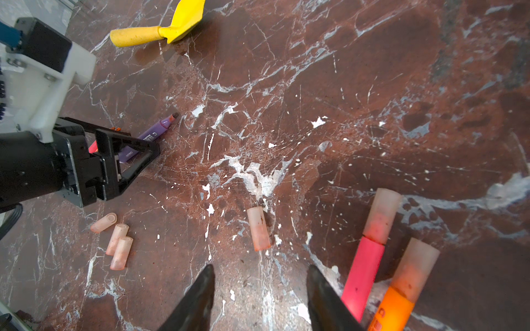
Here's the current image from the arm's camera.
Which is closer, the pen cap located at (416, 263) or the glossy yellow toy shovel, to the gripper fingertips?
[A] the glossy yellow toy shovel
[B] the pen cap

[B] the pen cap

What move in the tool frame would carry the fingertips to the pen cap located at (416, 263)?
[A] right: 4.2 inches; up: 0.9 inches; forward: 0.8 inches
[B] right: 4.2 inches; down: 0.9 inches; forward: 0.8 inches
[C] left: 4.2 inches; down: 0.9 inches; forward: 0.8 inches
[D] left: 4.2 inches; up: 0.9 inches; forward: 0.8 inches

[B] right: 4.2 inches; down: 0.9 inches; forward: 0.8 inches

